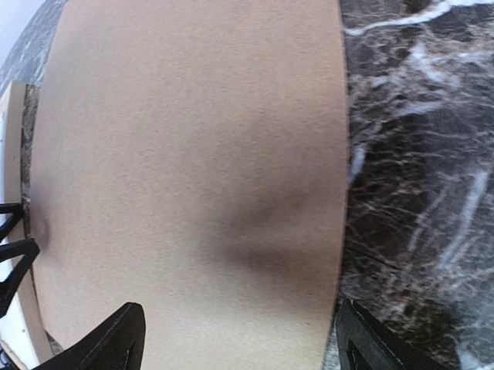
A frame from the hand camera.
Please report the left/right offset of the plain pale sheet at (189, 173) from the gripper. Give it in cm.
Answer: 2.6 left
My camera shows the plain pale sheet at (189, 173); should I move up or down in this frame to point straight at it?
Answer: up
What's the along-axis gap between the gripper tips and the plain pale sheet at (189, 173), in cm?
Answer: 5.7
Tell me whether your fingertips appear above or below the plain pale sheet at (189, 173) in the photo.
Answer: below
